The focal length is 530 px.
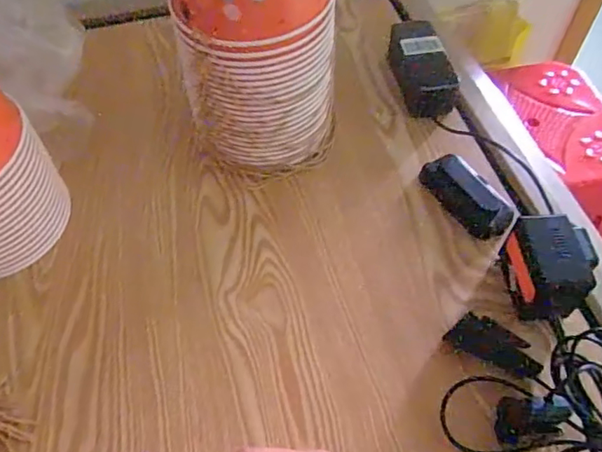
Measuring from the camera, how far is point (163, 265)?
1.780 feet

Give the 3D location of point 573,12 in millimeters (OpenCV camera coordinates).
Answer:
(605, -475, 1203)

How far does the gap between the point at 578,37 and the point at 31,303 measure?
1291mm

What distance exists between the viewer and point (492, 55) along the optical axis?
1.00 meters

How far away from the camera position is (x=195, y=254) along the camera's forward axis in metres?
0.55

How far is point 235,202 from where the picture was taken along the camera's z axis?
0.59 metres

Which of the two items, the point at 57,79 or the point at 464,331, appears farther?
the point at 57,79

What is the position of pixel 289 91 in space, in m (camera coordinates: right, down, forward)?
(-0.012, -0.136, 0.535)

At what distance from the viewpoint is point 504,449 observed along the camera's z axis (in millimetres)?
435

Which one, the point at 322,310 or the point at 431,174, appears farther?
the point at 431,174

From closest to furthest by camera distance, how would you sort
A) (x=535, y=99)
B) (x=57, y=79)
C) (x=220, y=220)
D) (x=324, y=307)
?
(x=324, y=307) < (x=220, y=220) < (x=57, y=79) < (x=535, y=99)

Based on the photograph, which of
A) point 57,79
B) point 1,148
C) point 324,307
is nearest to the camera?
point 1,148

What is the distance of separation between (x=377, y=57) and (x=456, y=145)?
0.18 m

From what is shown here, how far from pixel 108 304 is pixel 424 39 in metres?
0.49

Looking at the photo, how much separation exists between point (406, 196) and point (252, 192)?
0.567ft

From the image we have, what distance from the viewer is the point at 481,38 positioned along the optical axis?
1025 millimetres

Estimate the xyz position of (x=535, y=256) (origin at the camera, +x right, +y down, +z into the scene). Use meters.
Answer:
(0.210, 0.028, 0.484)

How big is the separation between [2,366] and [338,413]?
311 mm

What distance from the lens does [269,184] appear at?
599 mm

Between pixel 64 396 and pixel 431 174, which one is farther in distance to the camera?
pixel 431 174

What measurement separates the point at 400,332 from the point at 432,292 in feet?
0.18

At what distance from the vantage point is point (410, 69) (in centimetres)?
67.1

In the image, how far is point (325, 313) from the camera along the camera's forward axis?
1.694ft
